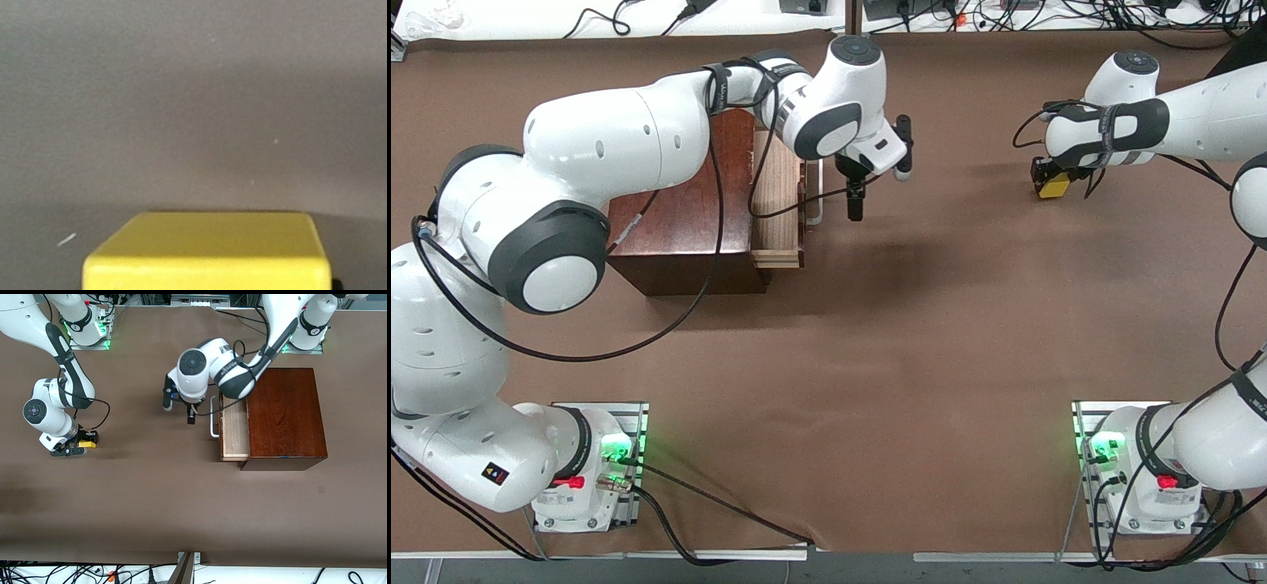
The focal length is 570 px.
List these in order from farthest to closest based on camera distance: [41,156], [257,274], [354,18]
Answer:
[41,156] → [354,18] → [257,274]

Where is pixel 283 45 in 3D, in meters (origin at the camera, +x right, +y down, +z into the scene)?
(0.025, -0.027, 0.151)

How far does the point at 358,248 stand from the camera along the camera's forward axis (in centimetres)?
16.2

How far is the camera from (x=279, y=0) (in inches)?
5.82

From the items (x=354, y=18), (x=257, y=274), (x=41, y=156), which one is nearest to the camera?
(x=257, y=274)

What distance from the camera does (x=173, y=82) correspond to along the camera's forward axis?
158 mm

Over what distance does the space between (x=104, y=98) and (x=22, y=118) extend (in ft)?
0.08

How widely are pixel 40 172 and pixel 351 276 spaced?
96 millimetres

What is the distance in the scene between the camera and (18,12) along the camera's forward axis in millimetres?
160

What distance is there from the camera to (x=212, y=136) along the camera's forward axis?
0.16 m

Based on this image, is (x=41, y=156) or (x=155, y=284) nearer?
(x=155, y=284)

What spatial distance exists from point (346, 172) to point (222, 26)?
0.176ft

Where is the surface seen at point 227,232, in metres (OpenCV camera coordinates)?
(0.008, 0.021, 0.139)

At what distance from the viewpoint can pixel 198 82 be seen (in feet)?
0.52

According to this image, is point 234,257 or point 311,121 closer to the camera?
point 234,257

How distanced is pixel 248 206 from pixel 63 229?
0.06 m

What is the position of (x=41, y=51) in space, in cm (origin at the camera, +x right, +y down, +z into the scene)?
(-4.2, -2.6, 16.1)

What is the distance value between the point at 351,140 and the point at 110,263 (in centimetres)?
7.5

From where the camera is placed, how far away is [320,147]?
15.7 cm

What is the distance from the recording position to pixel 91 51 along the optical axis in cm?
15.9

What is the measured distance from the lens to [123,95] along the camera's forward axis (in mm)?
161

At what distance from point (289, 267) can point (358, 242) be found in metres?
0.06
